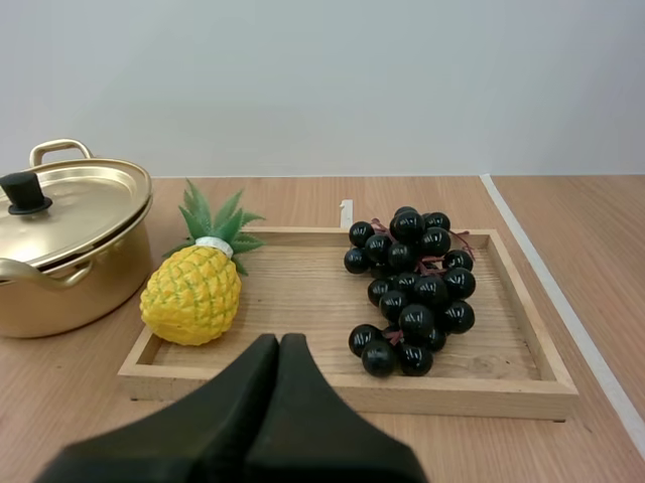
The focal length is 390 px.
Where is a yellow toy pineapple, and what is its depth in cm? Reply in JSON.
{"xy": [191, 296], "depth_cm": 23.1}
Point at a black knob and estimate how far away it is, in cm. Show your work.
Location: (21, 186)
Opposite edges: (19, 172), (32, 213)
Span in pixels = sqrt((32 - 19)^2 + (213 - 172)^2) = 43 px
Real span: about 3.0 cm
Distance from the camera = focal length * real span / span in pixels = 390 * 3.0 / 43 = 27.2 cm
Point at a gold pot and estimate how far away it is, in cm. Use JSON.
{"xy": [75, 251], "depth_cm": 24.6}
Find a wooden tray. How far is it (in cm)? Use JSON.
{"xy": [502, 369], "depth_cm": 24.1}
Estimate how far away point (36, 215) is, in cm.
28.0
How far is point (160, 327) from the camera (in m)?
0.238
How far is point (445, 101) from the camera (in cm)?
42.1
